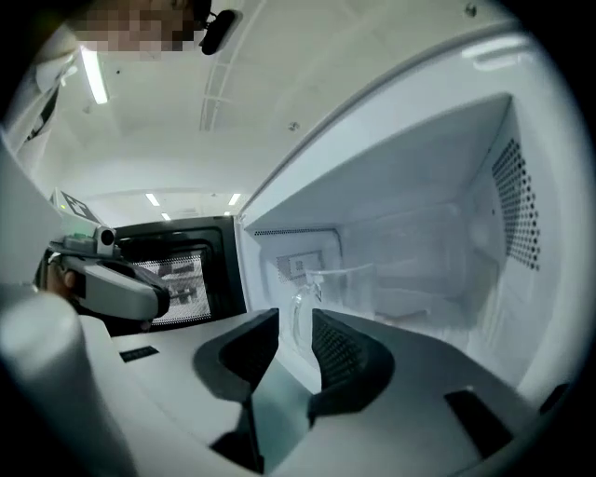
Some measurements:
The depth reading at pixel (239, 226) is two hundred thirty-three millimetres.
